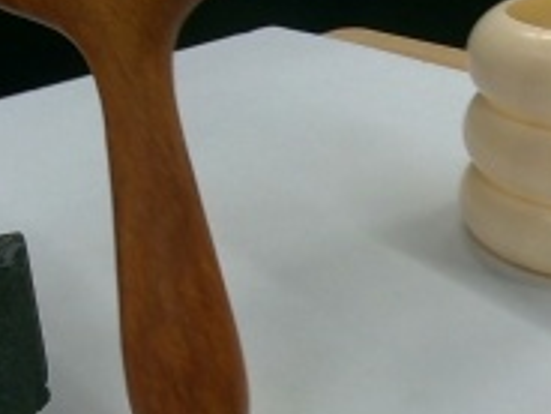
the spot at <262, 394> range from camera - 22.7 cm
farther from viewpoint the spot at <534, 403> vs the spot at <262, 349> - the spot at <262, 349>
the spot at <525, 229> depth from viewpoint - 26.1 cm
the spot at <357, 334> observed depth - 25.1 cm
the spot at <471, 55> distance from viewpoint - 26.4 cm
